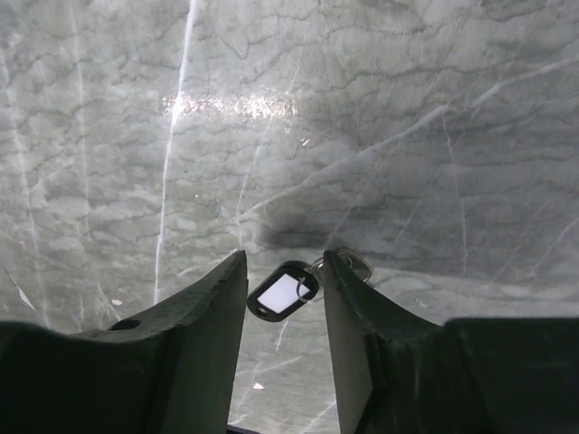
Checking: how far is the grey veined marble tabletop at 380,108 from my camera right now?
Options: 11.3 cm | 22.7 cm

11.3 cm

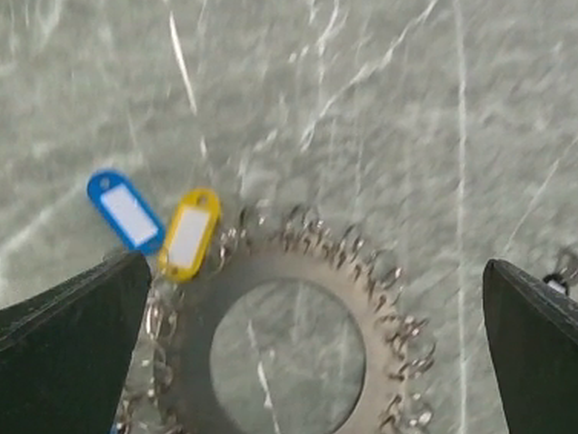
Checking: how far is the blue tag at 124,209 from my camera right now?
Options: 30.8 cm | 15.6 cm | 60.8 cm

30.8 cm

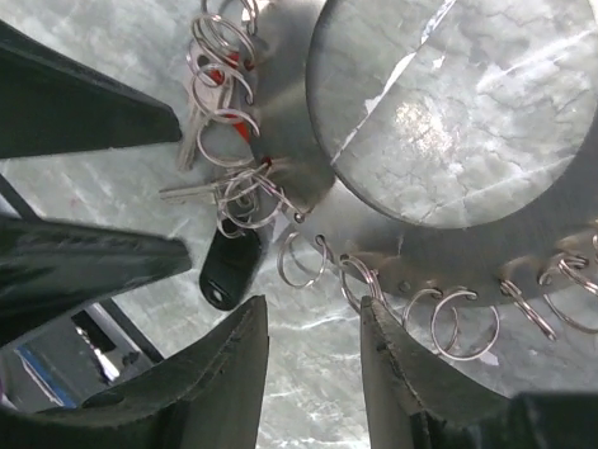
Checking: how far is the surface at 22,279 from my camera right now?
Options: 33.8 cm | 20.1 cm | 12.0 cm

12.0 cm

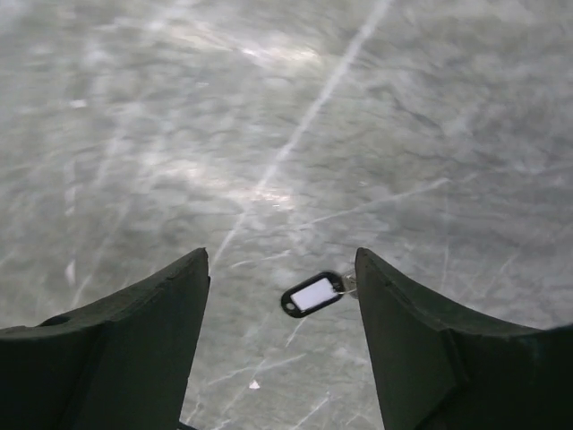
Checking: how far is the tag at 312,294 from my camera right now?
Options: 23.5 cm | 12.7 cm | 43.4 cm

23.5 cm

